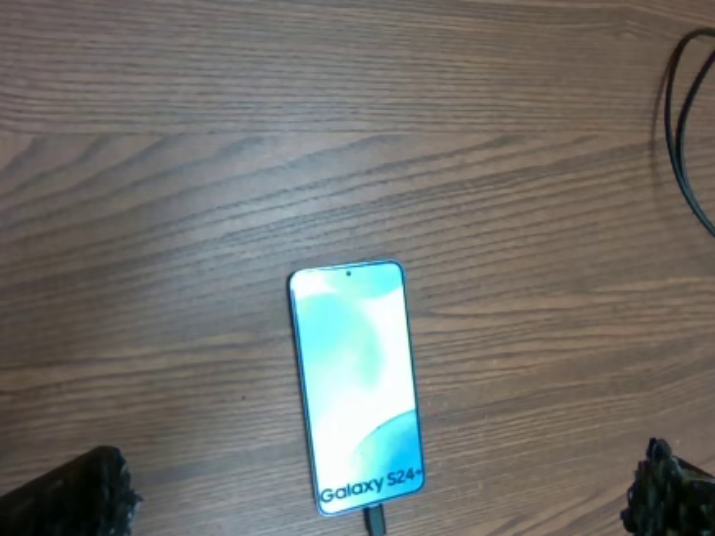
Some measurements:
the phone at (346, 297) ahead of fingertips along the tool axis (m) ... 0.230
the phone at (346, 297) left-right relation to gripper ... left
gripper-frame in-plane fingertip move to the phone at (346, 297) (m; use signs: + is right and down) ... -0.027, 0.081
